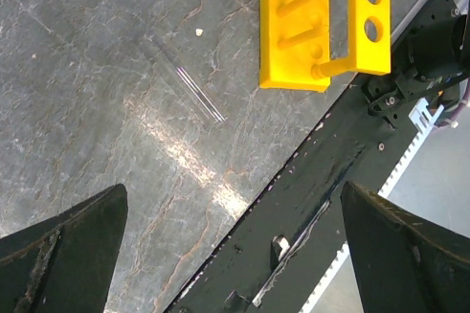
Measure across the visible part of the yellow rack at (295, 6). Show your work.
Physical span ≈ 11.7 cm
Opposite edges: (260, 3), (389, 3)
Span in pixels = 389 - 260 = 129 px
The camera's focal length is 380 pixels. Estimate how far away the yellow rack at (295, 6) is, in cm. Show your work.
Distance = focal length × physical span / span in pixels = 380 × 11.7 / 129 = 34.5 cm
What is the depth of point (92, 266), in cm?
11.3
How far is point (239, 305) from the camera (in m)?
0.351
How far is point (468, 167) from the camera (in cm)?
50.8
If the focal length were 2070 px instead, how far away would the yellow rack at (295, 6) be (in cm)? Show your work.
Distance = focal length × physical span / span in pixels = 2070 × 11.7 / 129 = 187.7 cm
